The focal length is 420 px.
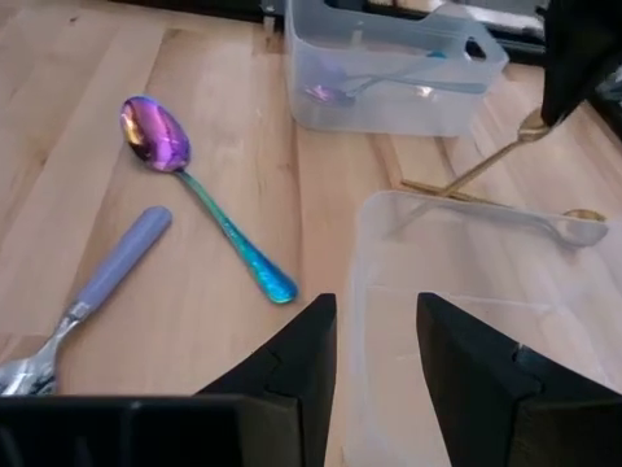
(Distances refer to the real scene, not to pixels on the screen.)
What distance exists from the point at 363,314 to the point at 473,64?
0.250m

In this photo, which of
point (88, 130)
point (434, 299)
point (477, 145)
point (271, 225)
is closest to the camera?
point (434, 299)

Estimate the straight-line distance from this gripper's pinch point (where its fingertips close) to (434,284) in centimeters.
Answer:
19.9

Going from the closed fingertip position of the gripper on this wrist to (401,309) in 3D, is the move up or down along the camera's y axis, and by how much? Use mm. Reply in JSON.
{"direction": "down", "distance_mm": 31}

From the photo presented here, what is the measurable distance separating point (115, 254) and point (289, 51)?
0.746 feet

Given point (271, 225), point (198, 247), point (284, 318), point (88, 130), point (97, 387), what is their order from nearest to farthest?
point (97, 387) → point (284, 318) → point (198, 247) → point (271, 225) → point (88, 130)

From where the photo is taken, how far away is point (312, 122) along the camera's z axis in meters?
0.383

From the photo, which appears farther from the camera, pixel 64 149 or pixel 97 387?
pixel 64 149

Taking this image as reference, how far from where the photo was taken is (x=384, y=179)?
35.9 cm

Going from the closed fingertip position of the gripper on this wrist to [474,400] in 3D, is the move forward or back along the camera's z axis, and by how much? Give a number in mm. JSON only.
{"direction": "back", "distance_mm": 35}

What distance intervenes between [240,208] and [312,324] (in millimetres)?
238

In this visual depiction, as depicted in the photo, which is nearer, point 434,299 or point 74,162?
point 434,299

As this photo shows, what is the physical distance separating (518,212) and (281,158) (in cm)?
21.1

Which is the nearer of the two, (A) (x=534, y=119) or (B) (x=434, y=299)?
(B) (x=434, y=299)

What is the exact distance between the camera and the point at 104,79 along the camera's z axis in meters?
0.393

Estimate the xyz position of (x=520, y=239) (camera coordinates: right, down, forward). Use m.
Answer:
(0.174, 0.005, 0.336)

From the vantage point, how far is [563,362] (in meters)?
0.266

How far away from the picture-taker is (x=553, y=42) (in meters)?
0.269

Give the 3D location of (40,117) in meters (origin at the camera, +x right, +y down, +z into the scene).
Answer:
(-0.213, -0.092, 0.347)

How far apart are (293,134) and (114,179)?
0.151 m

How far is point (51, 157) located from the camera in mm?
319

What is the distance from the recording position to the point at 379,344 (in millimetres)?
256

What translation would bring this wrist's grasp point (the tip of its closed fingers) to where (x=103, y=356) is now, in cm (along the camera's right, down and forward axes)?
(-12.9, 4.6, 12.2)

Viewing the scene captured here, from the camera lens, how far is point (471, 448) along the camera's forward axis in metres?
0.074

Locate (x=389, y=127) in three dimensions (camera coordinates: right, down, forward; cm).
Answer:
(7.6, -10.1, 40.1)

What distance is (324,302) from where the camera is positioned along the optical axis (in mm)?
98

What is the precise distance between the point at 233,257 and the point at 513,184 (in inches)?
10.55
